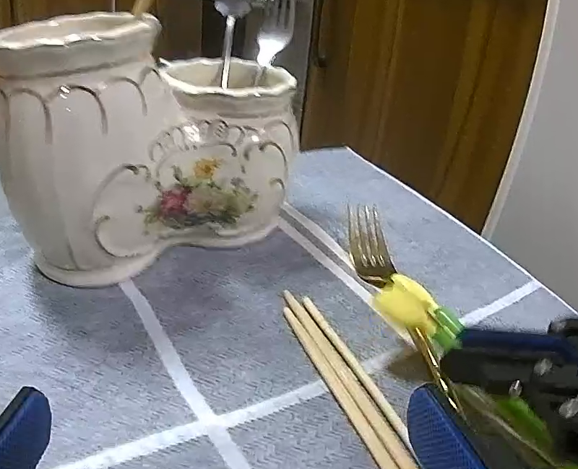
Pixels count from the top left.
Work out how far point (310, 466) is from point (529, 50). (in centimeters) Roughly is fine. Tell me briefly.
Measured point to point, point (310, 466) and point (529, 50) are 49 cm apart.
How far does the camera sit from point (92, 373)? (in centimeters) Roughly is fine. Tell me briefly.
In camera coordinates, point (92, 373) has a depth of 17 cm.
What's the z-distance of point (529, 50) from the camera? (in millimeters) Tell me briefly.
The depth of point (529, 50) is 429 mm.
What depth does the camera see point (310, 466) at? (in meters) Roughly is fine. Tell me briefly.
From where the picture was taken, point (310, 466) is about 0.15 m away.
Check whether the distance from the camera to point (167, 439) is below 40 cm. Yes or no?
Yes
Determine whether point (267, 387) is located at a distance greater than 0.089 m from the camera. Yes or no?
Yes
